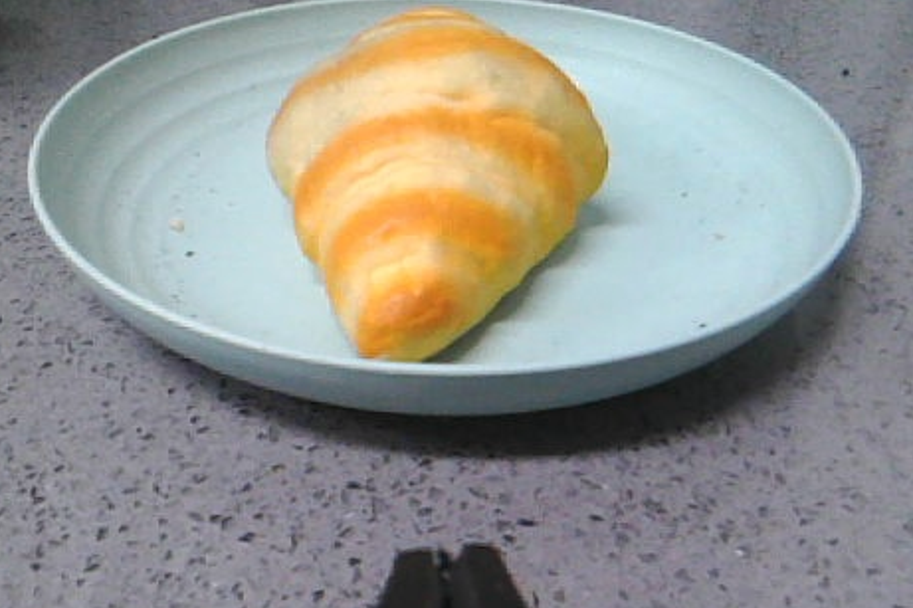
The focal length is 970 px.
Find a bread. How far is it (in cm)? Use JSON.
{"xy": [434, 179], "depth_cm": 20.7}
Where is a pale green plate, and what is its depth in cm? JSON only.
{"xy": [135, 201], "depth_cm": 25.4}
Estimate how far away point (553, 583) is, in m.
0.169
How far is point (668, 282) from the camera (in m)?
0.238
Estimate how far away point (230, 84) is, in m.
0.301
